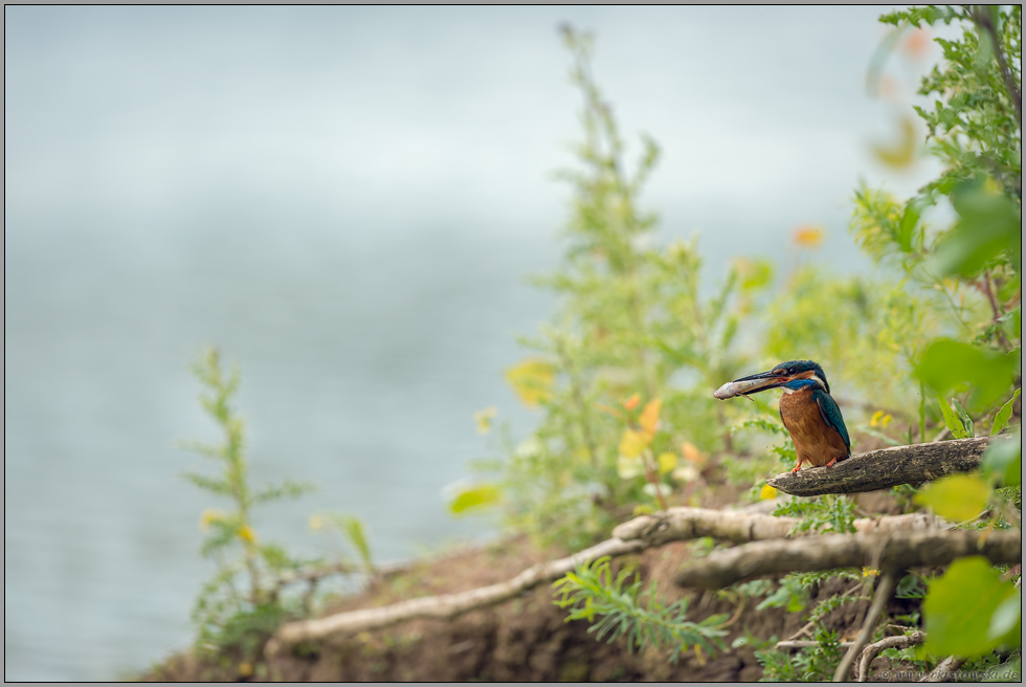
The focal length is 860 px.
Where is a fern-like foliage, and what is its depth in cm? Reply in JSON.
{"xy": [632, 613], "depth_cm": 74.6}
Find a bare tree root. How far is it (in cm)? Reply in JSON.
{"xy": [550, 571], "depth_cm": 86.5}
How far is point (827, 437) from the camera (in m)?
0.608
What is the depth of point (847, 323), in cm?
113.7
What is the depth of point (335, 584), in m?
1.254
